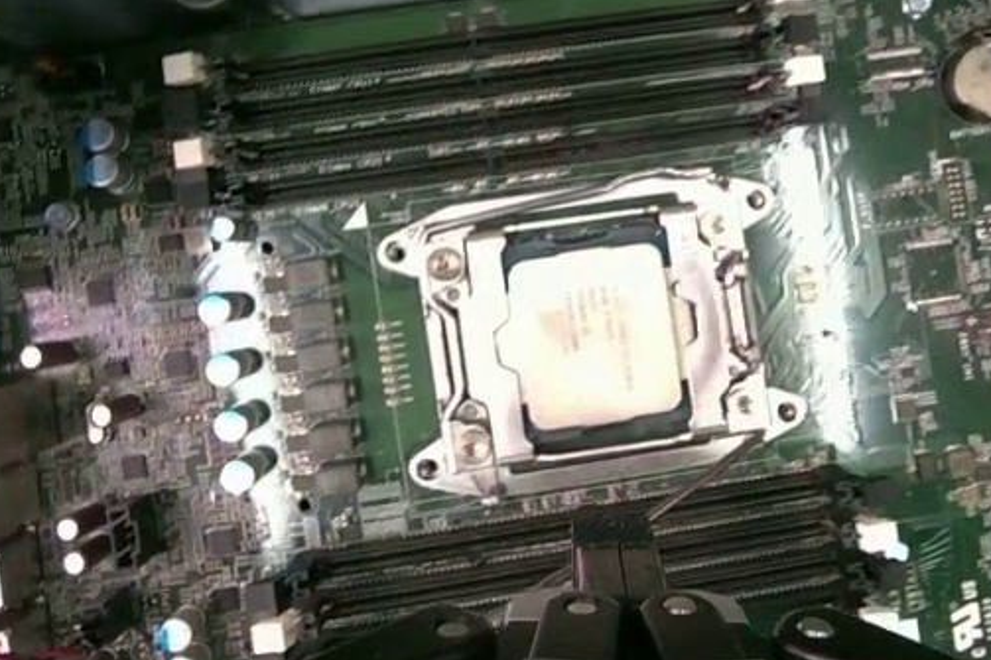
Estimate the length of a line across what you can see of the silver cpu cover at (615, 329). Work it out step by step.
True span ≈ 8.1 cm
Opposite edges: (432, 357), (750, 309)
Apparent span = √((750 − 432)² + (357 − 309)²) = 322 px
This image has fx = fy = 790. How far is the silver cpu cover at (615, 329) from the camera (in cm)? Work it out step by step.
Distance = focal length × true span / apparent span = 790 × 8.1 / 322 = 19.9 cm
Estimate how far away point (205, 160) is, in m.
0.181
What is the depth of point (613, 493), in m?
0.200
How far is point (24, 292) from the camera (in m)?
0.194
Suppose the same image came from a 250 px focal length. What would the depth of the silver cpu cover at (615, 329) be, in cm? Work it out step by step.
Distance = focal length × true span / apparent span = 250 × 8.1 / 322 = 6.3 cm
